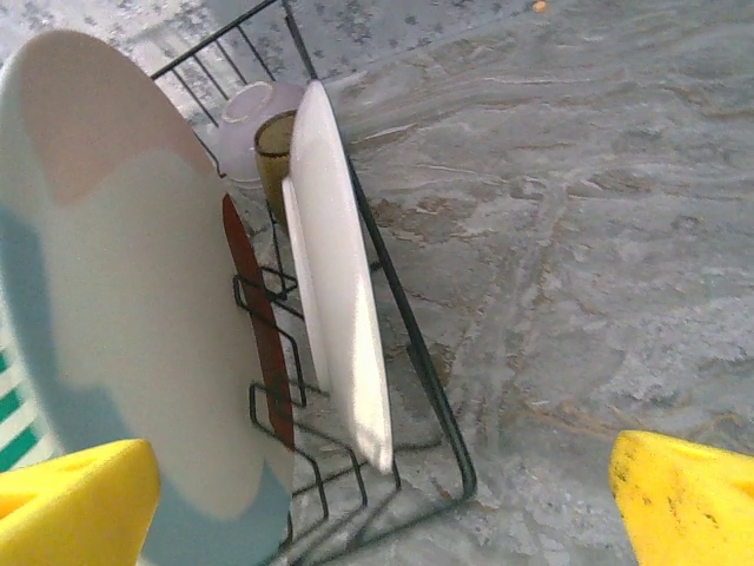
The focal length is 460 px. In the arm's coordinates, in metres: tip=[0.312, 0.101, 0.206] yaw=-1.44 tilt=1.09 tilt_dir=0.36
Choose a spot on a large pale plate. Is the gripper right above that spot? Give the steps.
Large pale plate: pixel (90, 124)
Going straight down, the gripper lands at: (532, 539)
Offset right in the picture: about -0.113 m
Offset up in the picture: about 0.136 m
Picture right, in the arm's axes = (cos(yaw), sin(yaw)) = (cos(-1.44), sin(-1.44)) = (0.130, -0.991)
Picture up, in the arm's axes = (-sin(yaw), cos(yaw)) = (0.991, 0.130)
Move = offset right * picture right + offset up * picture up = -0.113 * (0.130, -0.991) + 0.136 * (0.991, 0.130) = (0.120, 0.130) m
New position = tip + move = (0.312, 0.101) + (0.120, 0.130) = (0.432, 0.231) m
Distance to move = sqrt(0.120^2 + 0.130^2) = 0.177 m
Lined up (within 0.02 m)? 0.177 >= 0.02, so no
